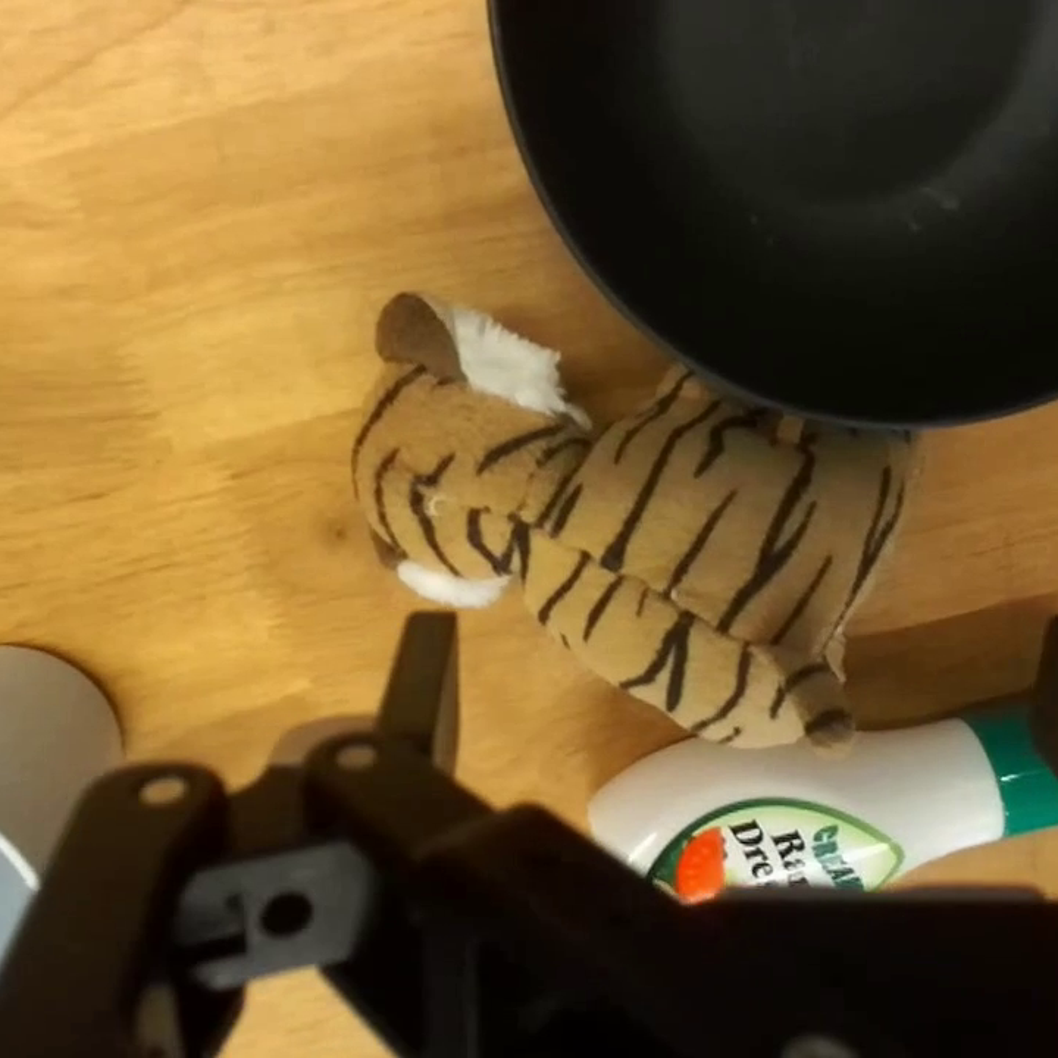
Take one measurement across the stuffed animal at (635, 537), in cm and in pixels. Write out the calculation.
True span ~ 11.7 cm
Edges: (351, 457), (862, 602)
Span in the image = sqrt((862 - 351)**2 + (602 - 457)**2) = 531 px
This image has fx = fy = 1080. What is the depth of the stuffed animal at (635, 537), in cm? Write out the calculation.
Distance = focal length * true span / span in the image = 1080 * 11.7 / 531 = 23.8 cm
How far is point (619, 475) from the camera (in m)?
0.227
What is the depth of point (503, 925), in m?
0.085
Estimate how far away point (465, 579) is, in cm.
25.6
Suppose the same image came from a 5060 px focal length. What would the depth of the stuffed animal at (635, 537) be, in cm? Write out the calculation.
Distance = focal length * true span / span in the image = 5060 * 11.7 / 531 = 111.5 cm
